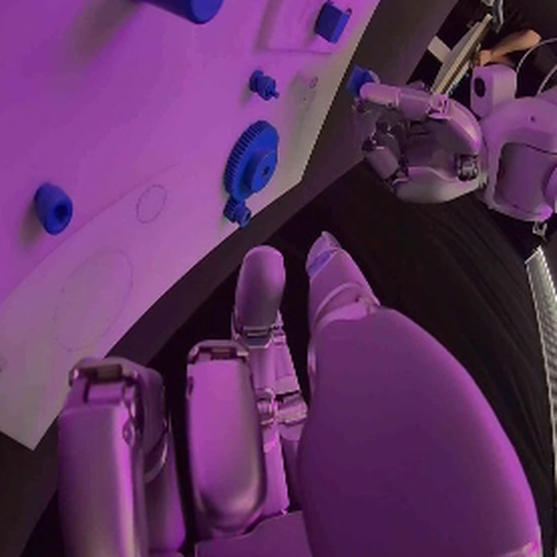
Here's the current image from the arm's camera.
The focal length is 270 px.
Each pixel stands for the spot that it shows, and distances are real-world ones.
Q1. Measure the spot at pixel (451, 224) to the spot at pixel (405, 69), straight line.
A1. 128.7cm

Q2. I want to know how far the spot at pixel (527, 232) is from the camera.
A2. 194.7cm

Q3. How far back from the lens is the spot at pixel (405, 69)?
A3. 47.9cm

